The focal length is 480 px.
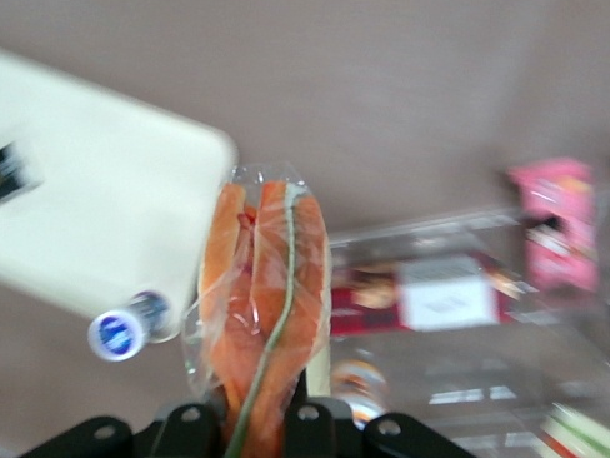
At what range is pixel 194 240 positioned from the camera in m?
0.568

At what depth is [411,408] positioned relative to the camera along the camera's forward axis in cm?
56.6

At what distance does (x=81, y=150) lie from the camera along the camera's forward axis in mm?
569

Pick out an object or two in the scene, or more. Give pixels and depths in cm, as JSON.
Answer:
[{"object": "sandwich", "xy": [264, 307], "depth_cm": 13.8}]

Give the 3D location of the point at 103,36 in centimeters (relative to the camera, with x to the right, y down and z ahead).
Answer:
(-23.5, -22.4, 54.4)

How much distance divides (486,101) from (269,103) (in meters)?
0.232

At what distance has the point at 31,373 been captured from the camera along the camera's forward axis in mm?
634

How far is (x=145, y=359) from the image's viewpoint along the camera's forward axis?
60.6cm

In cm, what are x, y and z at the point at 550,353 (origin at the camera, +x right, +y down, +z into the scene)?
(26.8, 13.5, 53.4)

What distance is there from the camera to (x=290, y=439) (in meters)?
0.100

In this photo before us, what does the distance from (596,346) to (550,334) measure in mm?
49

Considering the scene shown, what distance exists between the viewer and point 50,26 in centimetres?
55.1

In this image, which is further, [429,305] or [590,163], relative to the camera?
[590,163]

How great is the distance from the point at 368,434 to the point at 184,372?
1.771ft

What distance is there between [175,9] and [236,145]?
0.168 m

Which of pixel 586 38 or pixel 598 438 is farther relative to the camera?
pixel 586 38

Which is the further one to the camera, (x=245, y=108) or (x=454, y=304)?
(x=245, y=108)

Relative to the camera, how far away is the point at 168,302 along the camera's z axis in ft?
1.922
